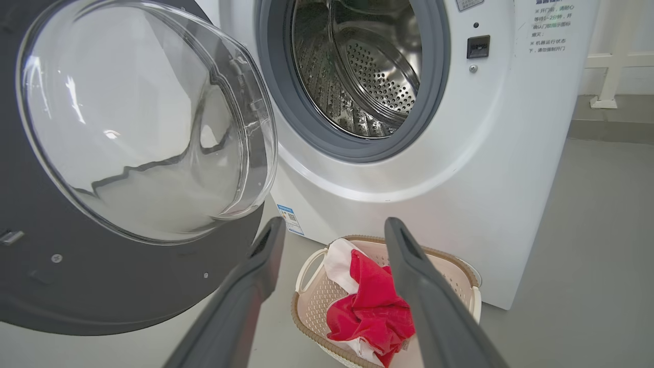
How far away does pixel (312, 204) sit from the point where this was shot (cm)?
Depth: 64.2 cm.
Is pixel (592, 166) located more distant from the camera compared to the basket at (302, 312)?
Yes
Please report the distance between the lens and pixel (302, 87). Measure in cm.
Roughly 56.4 cm from the viewpoint.
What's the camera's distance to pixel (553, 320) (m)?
Pixel (553, 320) sits about 0.463 m away.
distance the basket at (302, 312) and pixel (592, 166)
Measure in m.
Roughly 1.015 m.
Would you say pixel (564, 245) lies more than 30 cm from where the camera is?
Yes
